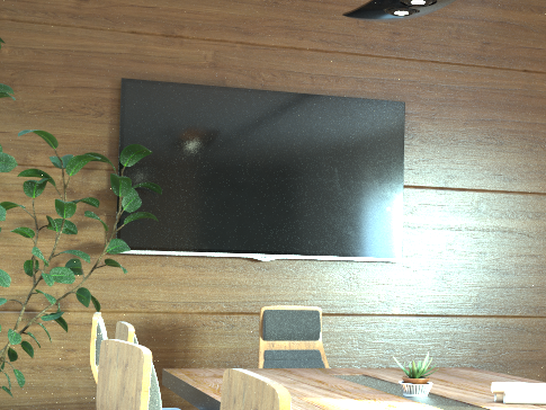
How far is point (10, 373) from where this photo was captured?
642cm

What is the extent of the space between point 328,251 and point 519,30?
2307mm

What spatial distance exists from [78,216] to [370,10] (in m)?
2.77

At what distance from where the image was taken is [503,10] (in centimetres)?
753

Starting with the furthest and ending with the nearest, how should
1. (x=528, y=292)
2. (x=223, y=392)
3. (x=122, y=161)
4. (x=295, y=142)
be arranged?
(x=528, y=292), (x=295, y=142), (x=122, y=161), (x=223, y=392)

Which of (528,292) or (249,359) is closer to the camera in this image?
(249,359)

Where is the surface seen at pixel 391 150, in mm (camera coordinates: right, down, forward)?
(850, -392, 7138)

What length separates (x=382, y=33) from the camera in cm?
725

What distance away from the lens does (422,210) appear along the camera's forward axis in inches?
285

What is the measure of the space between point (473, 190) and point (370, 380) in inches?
112

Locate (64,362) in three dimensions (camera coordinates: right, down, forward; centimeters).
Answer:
(-134, 102, 651)

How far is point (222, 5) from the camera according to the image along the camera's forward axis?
6946 mm

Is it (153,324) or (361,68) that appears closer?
(153,324)

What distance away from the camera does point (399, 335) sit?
714 cm

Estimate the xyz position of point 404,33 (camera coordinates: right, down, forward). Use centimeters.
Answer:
(97, -126, 730)

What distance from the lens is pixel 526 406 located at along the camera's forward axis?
3.93 metres

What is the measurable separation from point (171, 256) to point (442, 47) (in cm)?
254

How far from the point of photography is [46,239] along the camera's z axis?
6.53 m

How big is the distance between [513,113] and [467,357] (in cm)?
188

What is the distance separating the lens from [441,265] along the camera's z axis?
286 inches

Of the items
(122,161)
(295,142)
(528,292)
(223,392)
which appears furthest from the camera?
(528,292)

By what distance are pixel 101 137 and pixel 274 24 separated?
1454 mm
